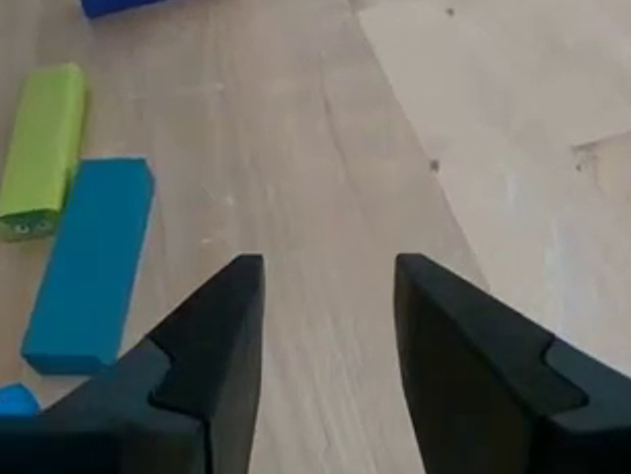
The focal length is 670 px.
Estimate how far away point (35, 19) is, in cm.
31.9
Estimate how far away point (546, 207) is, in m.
0.21
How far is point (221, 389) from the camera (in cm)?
6.6
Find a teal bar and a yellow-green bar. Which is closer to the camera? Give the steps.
Teal bar: pixel (92, 262), depth ≈ 20.4 cm
Yellow-green bar: pixel (43, 150), depth ≈ 23.9 cm
Depths: 20.4 < 23.9
Closer to the camera: teal bar
